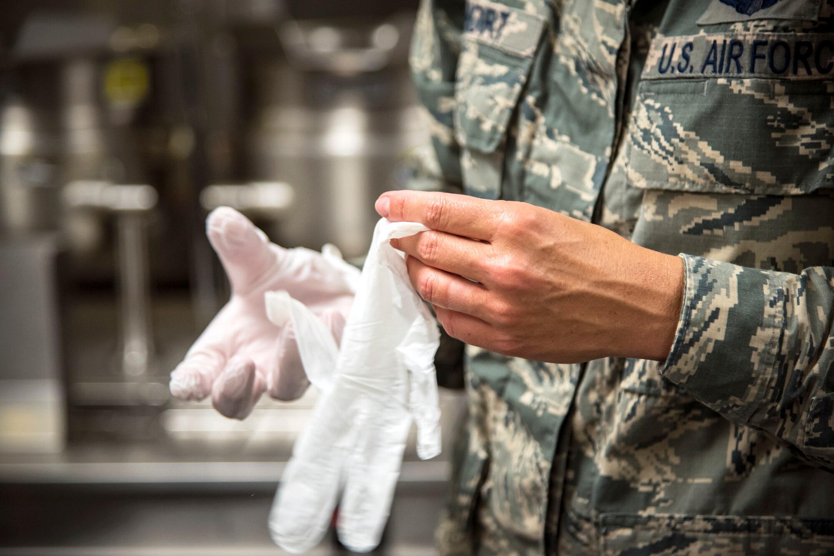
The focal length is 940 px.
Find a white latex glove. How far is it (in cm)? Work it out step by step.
Pixel: (359, 405)
Edge pixels: (309, 547), (404, 222)
Apparent size = √((404 − 309)² + (547 − 222)²) = 339 px
True size ≈ 20.5 cm
Distance = focal length × true size ÷ apparent size = 940 × 20.5 ÷ 339 = 56.8 cm
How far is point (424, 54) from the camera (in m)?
0.697
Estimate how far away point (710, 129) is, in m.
0.528
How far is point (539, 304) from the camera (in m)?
0.492
